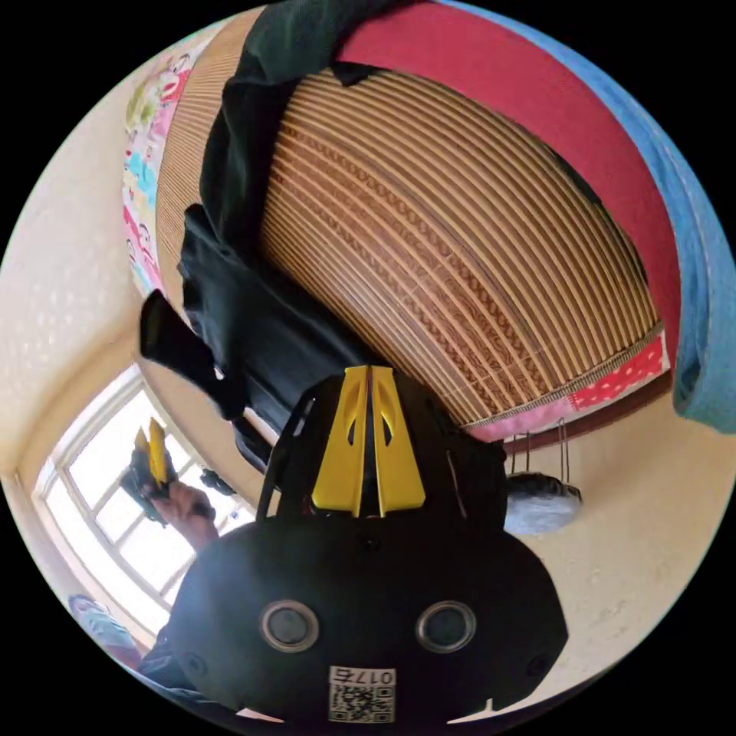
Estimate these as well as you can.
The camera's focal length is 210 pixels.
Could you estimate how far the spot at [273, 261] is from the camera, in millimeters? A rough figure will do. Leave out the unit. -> 237
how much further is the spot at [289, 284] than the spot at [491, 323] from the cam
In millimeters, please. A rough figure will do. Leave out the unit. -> 88
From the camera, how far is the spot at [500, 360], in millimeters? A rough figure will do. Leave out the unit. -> 164
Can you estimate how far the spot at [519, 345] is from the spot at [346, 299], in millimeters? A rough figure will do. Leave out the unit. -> 170
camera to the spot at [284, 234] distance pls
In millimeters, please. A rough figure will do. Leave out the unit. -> 203
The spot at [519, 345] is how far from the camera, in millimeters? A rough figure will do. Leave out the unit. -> 147
